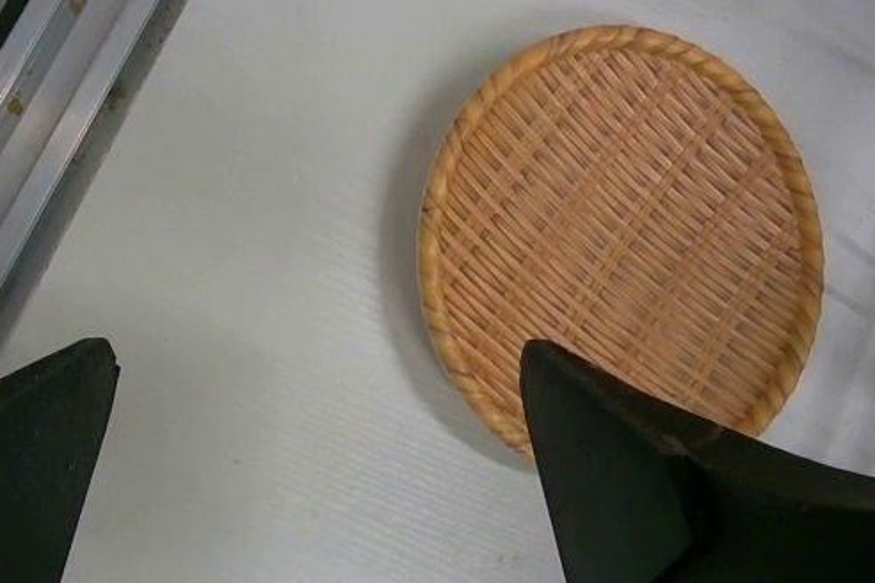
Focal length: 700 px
Question: What's the horizontal offset of the woven plate located at (619, 212) from the tool tip in this view (cm)?
Answer: right by 11.1

Question: What's the approach distance from the fingertips to the woven plate located at (619, 212) (cm)? Leave out the unit.
Answer: 11.0

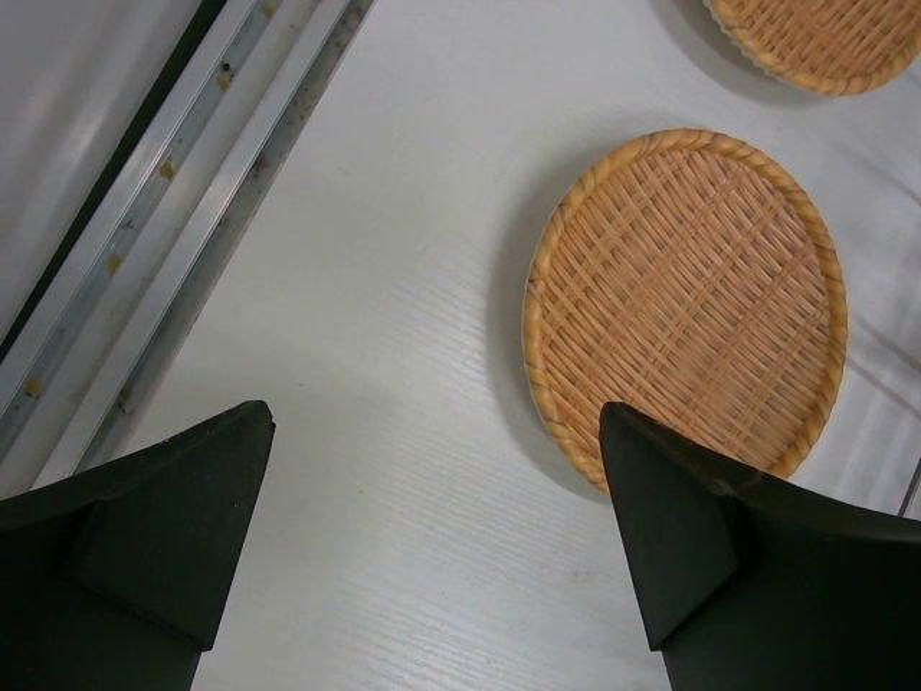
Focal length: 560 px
Question: What's the horizontal offset of the woven plate located at (685, 295) from the tool tip in this view (cm)?
Answer: right by 10.9

Question: What's the approach distance from the fingertips to the woven plate located at (685, 295) (cm)? Leave out the unit.
Answer: 10.3

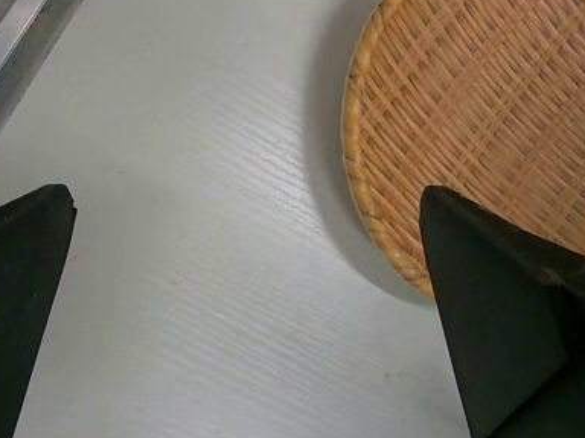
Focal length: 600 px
Question: What's the horizontal offset of the woven plate located at (494, 81) from the tool tip in this view (cm)?
Answer: right by 11.0

Question: What's the approach distance from the fingertips to the woven plate located at (494, 81) (cm)? Leave out the unit.
Answer: 11.6

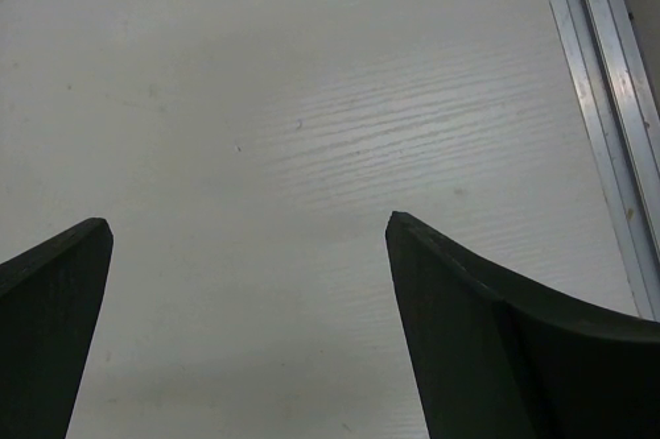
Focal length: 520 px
Question: What's the horizontal offset of the metal strip located at (640, 187) from the tool tip in this view (cm)?
Answer: right by 19.8

Question: What's the approach distance from the fingertips to the metal strip located at (640, 187) (cm)? Leave out the unit.
Answer: 7.7

